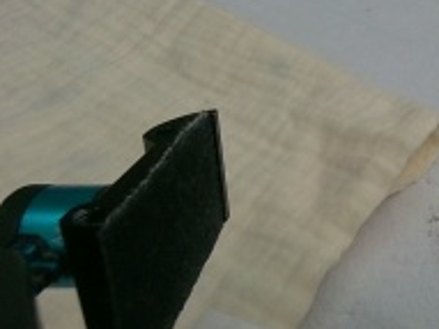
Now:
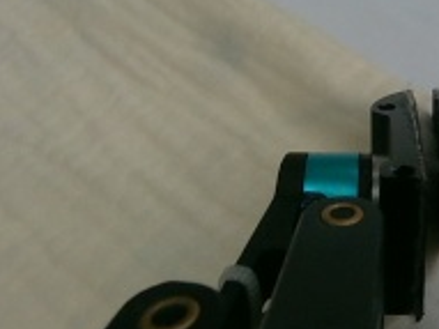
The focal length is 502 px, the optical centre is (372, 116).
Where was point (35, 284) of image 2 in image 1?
hidden
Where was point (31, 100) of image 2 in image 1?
[157, 108]
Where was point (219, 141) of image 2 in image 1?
[280, 118]
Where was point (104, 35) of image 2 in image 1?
[196, 74]
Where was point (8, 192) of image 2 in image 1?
hidden
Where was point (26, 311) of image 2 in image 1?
hidden
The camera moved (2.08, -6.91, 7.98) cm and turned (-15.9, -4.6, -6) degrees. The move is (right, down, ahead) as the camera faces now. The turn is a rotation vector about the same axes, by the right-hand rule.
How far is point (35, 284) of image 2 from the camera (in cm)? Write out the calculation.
Match in image 1: hidden, so can't triangulate
Depth by eye ≈ 11.2 cm
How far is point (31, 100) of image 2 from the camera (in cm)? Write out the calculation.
Match in image 1: (157, 108)
Lens distortion: small
With the camera's turn undone = (157, 108) rotated by (15.9, 4.6, 6) degrees = (203, -54)
Parallax in x = 203 - 31 = 172 px
Pixels from centre = 203 - 372 = -169 px
Depth = (focal length * move right - pixels from centre * move ahead) / parallax = (502 * 2.08 - (-169) * 7.98) / 172 = (1044.16 - (-1348.62)) / 172 = 2392.78 / 172 = 13.9 cm
